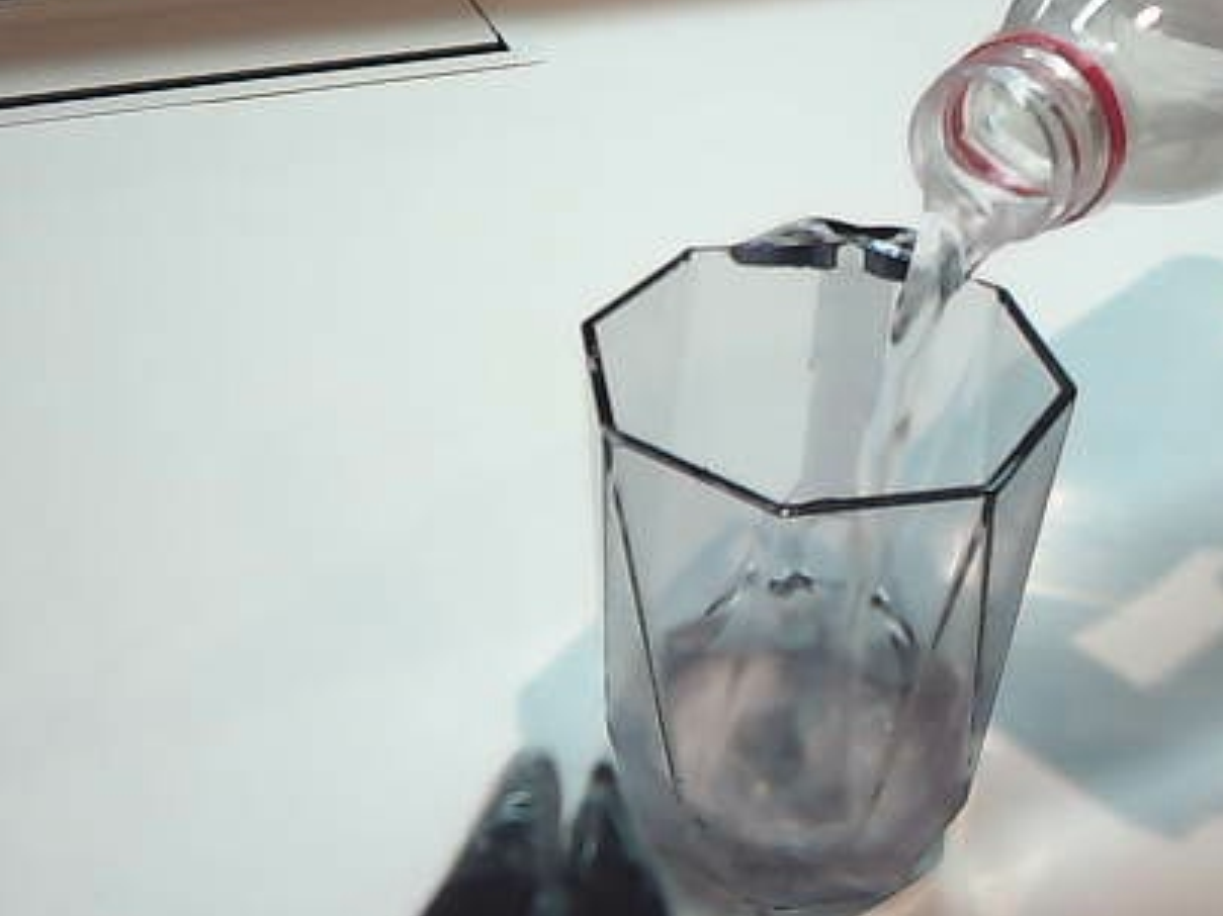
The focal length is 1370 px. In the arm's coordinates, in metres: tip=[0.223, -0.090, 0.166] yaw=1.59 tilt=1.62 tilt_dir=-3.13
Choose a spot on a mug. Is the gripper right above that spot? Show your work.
Mug: at (823, 565)
Going straight down, the gripper lands: below the picture
Error right in the picture ≈ 0.027 m
Error up in the picture ≈ 0.095 m
Picture right, in the arm's axes = (cos(yaw), sin(yaw)) = (cos(1.59), sin(1.59)) = (-0.019, 1.000)
Picture up, in the arm's axes = (-sin(yaw), cos(yaw)) = (-1.000, -0.019)
Move = error right · picture right + error up · picture up = 0.027 · (-0.019, 1.000) + 0.095 · (-1.000, -0.019) = (-0.096, 0.025) m
Goal = tip + move = (0.223, -0.090) + (-0.096, 0.025) = (0.127, -0.065) m
Distance to move = √((-0.096)² + 0.025²) = 0.099 m
Lined up (within 0.02 m)? 0.099 ≥ 0.02, so no
